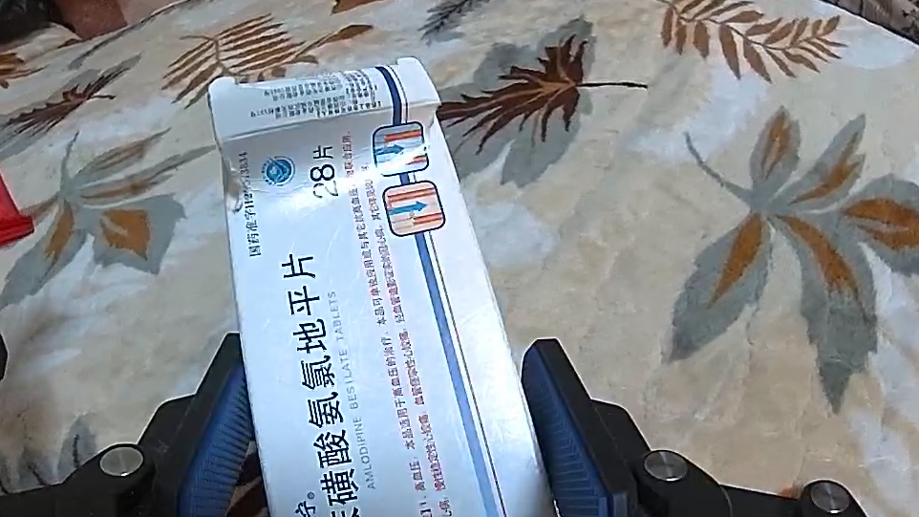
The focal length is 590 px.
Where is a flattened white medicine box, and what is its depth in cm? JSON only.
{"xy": [390, 349], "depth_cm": 10.6}
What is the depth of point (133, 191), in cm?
31.5
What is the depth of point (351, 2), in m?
0.481
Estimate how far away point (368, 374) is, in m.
0.104
